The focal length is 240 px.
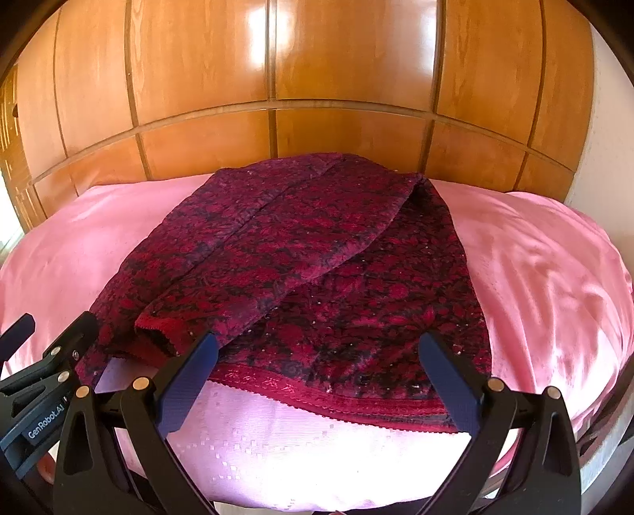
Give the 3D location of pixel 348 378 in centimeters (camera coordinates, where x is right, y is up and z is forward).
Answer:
(2.1, -7.9, 15.5)

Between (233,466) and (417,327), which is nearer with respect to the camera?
(233,466)

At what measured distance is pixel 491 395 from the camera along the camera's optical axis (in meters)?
0.06

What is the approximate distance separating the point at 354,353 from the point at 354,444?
0.234ft

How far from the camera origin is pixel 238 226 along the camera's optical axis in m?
0.25

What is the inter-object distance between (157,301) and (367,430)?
0.19 m

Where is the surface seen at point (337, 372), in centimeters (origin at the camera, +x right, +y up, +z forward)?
(1.3, -7.6, 15.8)

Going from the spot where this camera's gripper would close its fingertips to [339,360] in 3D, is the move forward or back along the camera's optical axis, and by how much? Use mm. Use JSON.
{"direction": "forward", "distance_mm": 38}

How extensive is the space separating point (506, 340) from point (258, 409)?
0.24 meters

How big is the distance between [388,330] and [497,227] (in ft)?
1.03

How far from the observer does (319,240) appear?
22.9cm

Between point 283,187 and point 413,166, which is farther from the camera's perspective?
point 413,166

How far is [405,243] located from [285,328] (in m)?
0.19

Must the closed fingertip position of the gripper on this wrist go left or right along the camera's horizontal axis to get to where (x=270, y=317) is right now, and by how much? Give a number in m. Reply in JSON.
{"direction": "left", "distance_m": 0.035}

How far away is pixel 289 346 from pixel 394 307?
10.6 cm

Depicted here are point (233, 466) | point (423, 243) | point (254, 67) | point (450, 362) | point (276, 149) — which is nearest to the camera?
point (450, 362)

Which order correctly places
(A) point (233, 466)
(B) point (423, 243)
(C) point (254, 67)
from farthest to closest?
(C) point (254, 67) > (B) point (423, 243) > (A) point (233, 466)

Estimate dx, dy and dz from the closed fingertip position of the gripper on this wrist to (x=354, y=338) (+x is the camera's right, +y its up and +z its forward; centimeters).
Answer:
(2.7, -2.1, 5.4)

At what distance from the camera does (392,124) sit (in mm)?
521

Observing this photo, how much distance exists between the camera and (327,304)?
0.21 meters

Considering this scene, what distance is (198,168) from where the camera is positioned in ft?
1.91

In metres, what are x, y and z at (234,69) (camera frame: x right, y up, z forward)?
(-0.193, 0.450, 0.409)

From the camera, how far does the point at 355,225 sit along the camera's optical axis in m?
0.27

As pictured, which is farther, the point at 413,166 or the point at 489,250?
the point at 413,166

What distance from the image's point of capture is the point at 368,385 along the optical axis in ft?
0.50

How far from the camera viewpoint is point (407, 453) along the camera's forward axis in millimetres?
133

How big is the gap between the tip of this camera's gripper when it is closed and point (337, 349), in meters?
0.06
